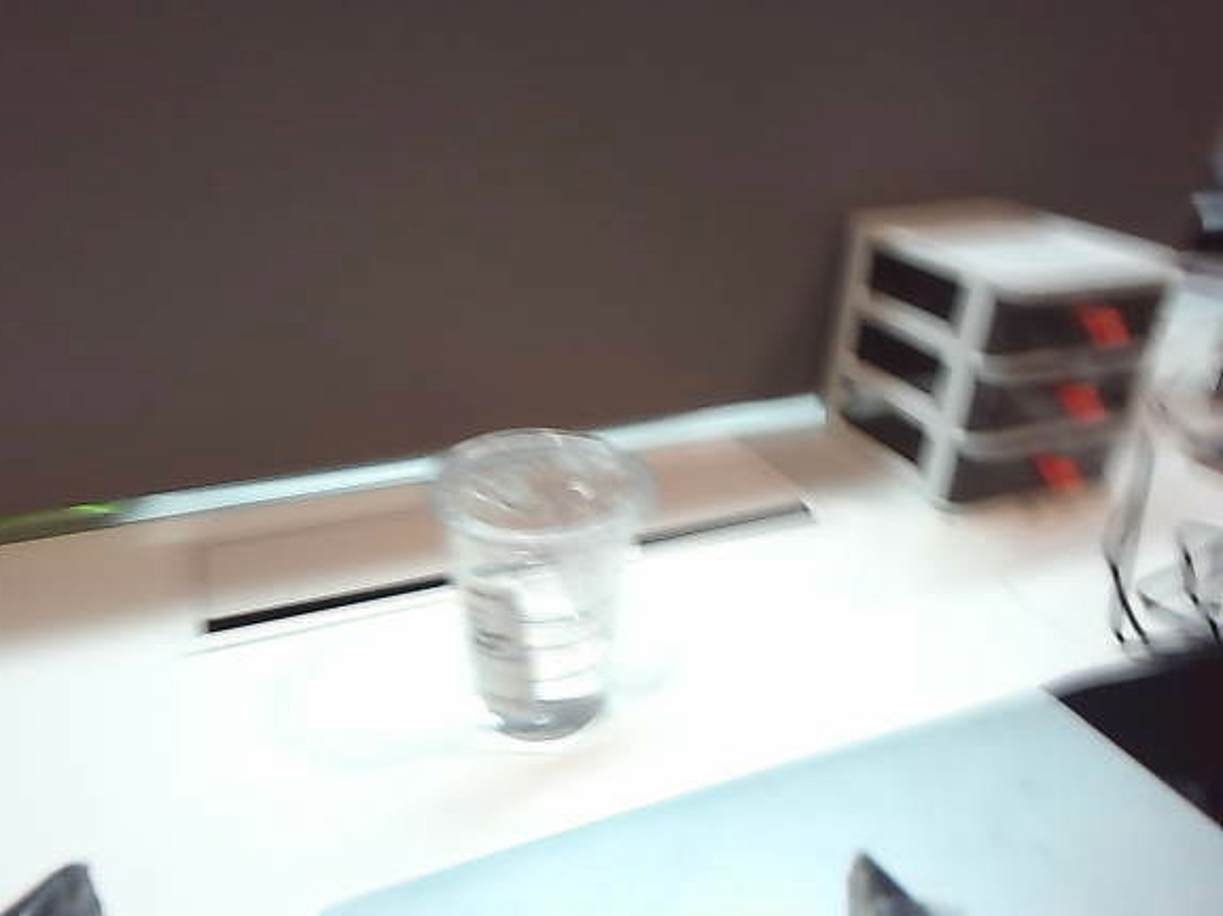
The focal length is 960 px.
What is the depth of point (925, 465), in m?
0.628
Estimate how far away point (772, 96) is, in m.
0.599
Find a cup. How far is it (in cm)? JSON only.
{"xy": [541, 507], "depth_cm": 37.6}
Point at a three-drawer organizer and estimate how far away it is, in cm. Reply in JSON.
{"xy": [995, 319], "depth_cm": 55.2}
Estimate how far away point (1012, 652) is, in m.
0.490
